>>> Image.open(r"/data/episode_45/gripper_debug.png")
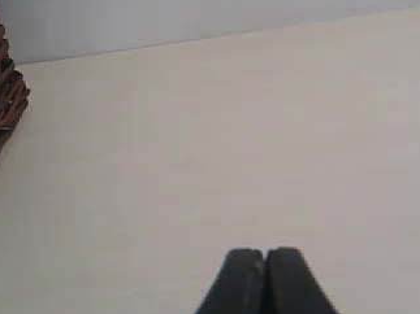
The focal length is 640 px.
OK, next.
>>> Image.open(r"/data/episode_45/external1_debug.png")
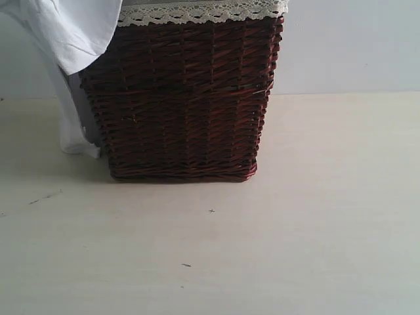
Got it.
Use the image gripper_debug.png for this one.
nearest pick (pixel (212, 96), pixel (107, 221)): Pixel (107, 221)
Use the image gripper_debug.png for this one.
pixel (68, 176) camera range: 20 inches
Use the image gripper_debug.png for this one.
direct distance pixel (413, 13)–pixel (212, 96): 10 inches
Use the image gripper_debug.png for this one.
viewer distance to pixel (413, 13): 26 inches
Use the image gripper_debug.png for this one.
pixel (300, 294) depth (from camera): 4 inches
